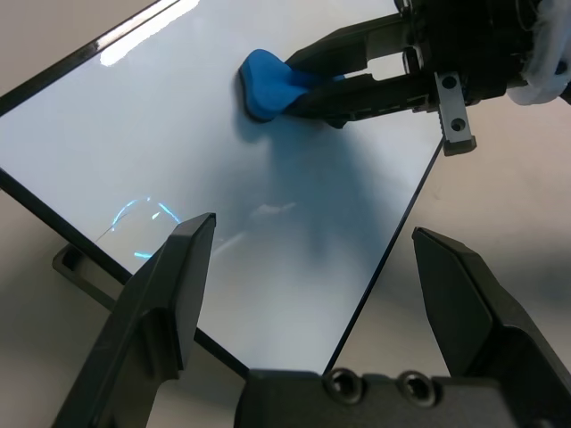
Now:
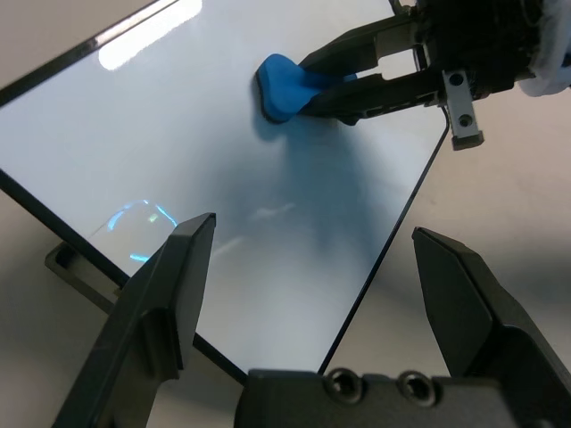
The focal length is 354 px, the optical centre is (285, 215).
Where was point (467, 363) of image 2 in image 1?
on the gripper
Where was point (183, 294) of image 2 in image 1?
on the gripper
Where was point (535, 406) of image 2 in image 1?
on the gripper
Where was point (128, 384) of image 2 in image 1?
on the gripper
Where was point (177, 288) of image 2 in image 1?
on the gripper
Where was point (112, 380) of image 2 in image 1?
on the gripper
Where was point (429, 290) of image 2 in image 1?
on the gripper
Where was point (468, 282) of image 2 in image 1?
on the gripper
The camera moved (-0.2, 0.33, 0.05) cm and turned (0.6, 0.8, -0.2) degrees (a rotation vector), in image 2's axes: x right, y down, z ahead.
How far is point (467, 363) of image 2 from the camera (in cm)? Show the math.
Same point in image 1: it moves with the camera, so can't triangulate
Estimated depth ≈ 8.7 cm
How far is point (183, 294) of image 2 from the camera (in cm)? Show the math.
Same point in image 1: it moves with the camera, so can't triangulate
Estimated depth ≈ 8.5 cm
